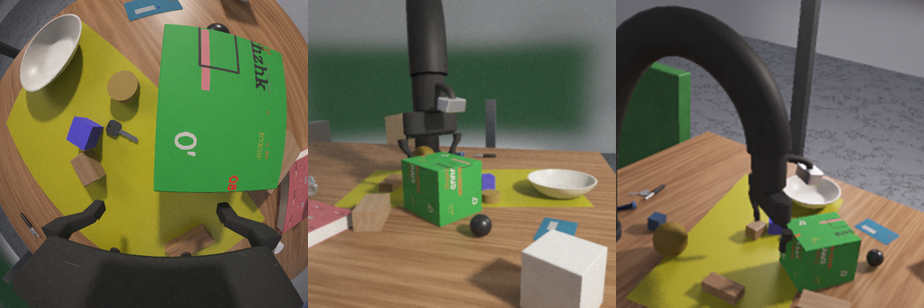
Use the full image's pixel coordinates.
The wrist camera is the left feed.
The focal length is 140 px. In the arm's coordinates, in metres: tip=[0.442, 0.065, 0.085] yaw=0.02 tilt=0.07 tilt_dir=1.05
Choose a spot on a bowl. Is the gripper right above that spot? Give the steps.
Bowl: pixel (50, 52)
Where the gripper would land: (161, 180)
Gap right in the picture ≈ -0.196 m
Gap up in the picture ≈ 0.210 m
Picture right, in the arm's axes = (cos(yaw), sin(yaw)) = (cos(0.02), sin(0.02)) = (1.000, 0.020)
Picture up, in the arm's axes = (-sin(yaw), cos(yaw)) = (-0.020, 1.000)
Move = gap right × picture right + gap up × picture up = -0.196 × (1.000, 0.020) + 0.210 × (-0.020, 1.000) = (-0.200, 0.206) m
Goal = tip + move = (0.442, 0.065) + (-0.200, 0.206) = (0.242, 0.271) m
Distance to move = √((-0.200)² + 0.206²) = 0.287 m
Lined up (within 0.02 m)? 0.287 ≥ 0.02, so no
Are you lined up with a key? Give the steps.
Key: pixel (118, 130)
Where the gripper would land: (161, 180)
Gap right in the picture ≈ -0.054 m
Gap up in the picture ≈ 0.065 m
Picture right, in the arm's axes = (cos(yaw), sin(yaw)) = (cos(0.02), sin(0.02)) = (1.000, 0.020)
Picture up, in the arm's axes = (-sin(yaw), cos(yaw)) = (-0.020, 1.000)
Move = gap right × picture right + gap up × picture up = -0.054 × (1.000, 0.020) + 0.065 × (-0.020, 1.000) = (-0.055, 0.064) m
Goal = tip + move = (0.442, 0.065) + (-0.055, 0.064) = (0.387, 0.129) m
Distance to move = √((-0.055)² + 0.064²) = 0.084 m
Lined up (within 0.02 m)? 0.084 ≥ 0.02, so no
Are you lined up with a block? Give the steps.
Block: pixel (88, 167)
Where the gripper would land: (161, 180)
Gap right in the picture ≈ -0.088 m
Gap up in the picture ≈ 0.023 m
Picture right, in the arm's axes = (cos(yaw), sin(yaw)) = (cos(0.02), sin(0.02)) = (1.000, 0.020)
Picture up, in the arm's axes = (-sin(yaw), cos(yaw)) = (-0.020, 1.000)
Move = gap right × picture right + gap up × picture up = -0.088 × (1.000, 0.020) + 0.023 × (-0.020, 1.000) = (-0.088, 0.021) m
Goal = tip + move = (0.442, 0.065) + (-0.088, 0.021) = (0.354, 0.086) m
Distance to move = √((-0.088)² + 0.021²) = 0.090 m
Lined up (within 0.02 m)? 0.090 ≥ 0.02, so no
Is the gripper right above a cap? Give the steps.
Cap: pixel (124, 86)
Where the gripper would land: (161, 180)
Gap right in the picture ≈ -0.043 m
Gap up in the picture ≈ 0.116 m
Picture right, in the arm's axes = (cos(yaw), sin(yaw)) = (cos(0.02), sin(0.02)) = (1.000, 0.020)
Picture up, in the arm's axes = (-sin(yaw), cos(yaw)) = (-0.020, 1.000)
Move = gap right × picture right + gap up × picture up = -0.043 × (1.000, 0.020) + 0.116 × (-0.020, 1.000) = (-0.045, 0.115) m
Goal = tip + move = (0.442, 0.065) + (-0.045, 0.115) = (0.397, 0.180) m
Distance to move = √((-0.045)² + 0.115²) = 0.123 m
Lined up (within 0.02 m)? 0.123 ≥ 0.02, so no
